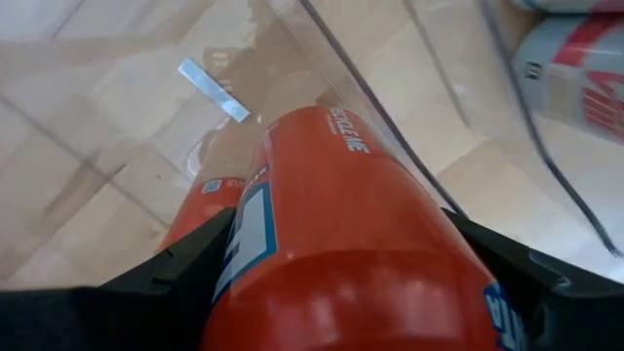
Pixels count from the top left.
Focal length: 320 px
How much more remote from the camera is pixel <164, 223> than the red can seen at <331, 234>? About 153 mm
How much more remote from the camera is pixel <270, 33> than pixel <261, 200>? About 82 mm
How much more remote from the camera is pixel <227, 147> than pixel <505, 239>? About 113 mm
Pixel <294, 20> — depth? About 167 mm
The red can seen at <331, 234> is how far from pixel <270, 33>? About 138 mm
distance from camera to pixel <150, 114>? About 185 mm
